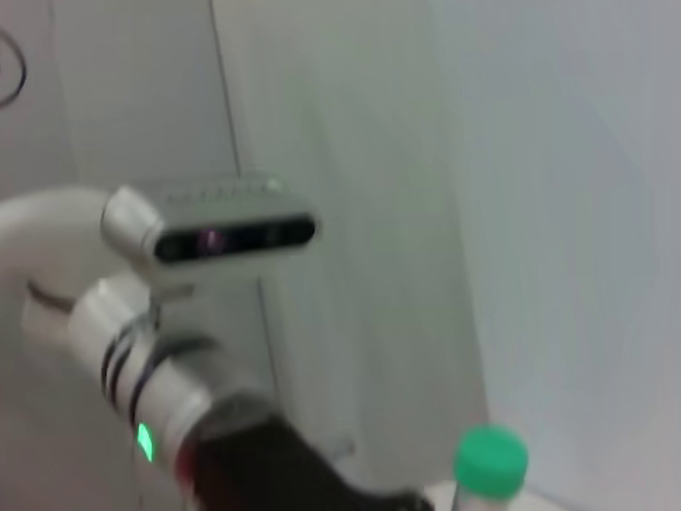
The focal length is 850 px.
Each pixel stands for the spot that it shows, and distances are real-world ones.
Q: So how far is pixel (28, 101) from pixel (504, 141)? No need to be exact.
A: approximately 155 centimeters
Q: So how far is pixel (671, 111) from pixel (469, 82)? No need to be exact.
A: approximately 30 centimeters
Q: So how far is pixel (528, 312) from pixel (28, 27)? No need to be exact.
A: approximately 163 centimeters
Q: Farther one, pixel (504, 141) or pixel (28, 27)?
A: pixel (28, 27)
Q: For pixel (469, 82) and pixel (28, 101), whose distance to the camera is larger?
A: pixel (28, 101)
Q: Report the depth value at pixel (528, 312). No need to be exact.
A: approximately 87 centimeters
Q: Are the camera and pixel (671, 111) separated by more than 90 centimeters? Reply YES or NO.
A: NO
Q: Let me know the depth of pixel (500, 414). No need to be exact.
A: approximately 97 centimeters
